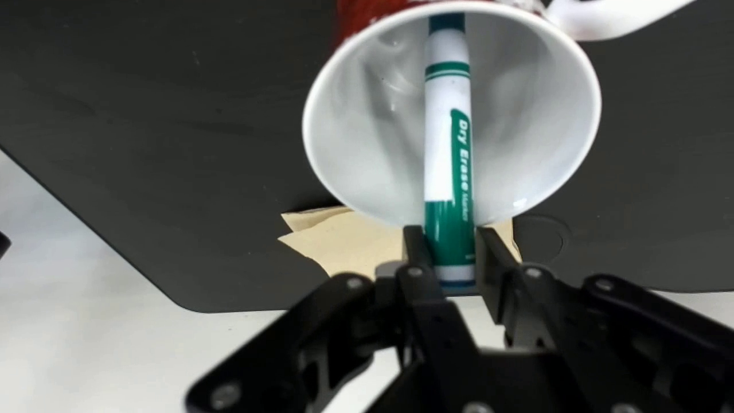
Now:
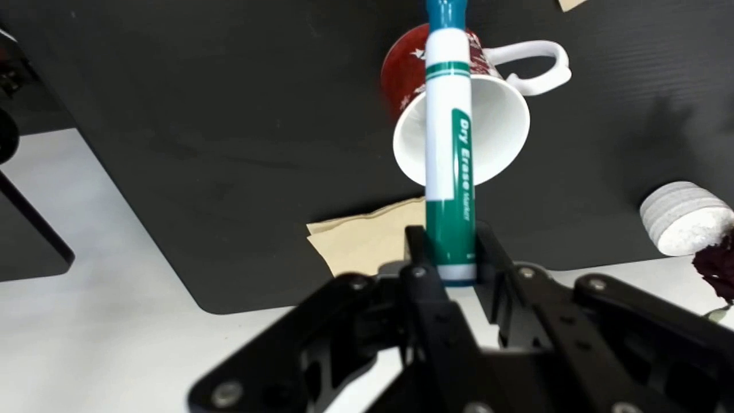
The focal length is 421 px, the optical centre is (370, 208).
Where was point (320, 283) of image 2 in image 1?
[315, 284]
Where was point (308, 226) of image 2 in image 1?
[284, 216]
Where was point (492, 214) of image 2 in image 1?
[575, 209]
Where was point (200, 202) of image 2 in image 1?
[122, 179]
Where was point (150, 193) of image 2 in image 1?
[50, 165]
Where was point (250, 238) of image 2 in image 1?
[207, 230]
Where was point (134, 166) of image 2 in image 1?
[11, 126]
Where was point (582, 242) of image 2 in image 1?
[731, 257]
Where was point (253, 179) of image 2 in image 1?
[184, 148]
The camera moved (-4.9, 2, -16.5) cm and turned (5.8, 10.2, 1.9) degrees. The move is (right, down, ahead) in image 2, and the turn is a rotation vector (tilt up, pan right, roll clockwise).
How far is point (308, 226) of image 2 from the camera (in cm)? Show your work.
Same point in image 1: (284, 216)
Lens distortion: small
Without the rotation = (284, 216) rotated by (-5.8, -10.2, -1.9) degrees = (202, 265)
Parallax in x = 202 - 308 = -106 px
Pixels from centre = 202 - 370 = -168 px
Depth = (focal length · move right - pixels from centre · move ahead) / parallax = (421 · (-4.9) - (-168) · (-16.5)) / (-106) = (-2062.9 - 2772) / (-106) = -4834.9 / (-106) = 45.6 cm
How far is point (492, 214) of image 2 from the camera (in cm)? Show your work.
Same point in image 1: (575, 209)
Lens distortion: small
Without the rotation = (575, 209) rotated by (-5.8, -10.2, -1.9) degrees = (490, 245)
Parallax in y = 245 - 214 = 31 px
Pixels from centre = 245 - 208 = 37 px
Depth = (focal length · move down - pixels from centre · move ahead) / parallax = (421 · 2 - 37 · (-16.5)) / 31 = (842 - (-610.5)) / 31 = 1452.5 / 31 = 46.9 cm
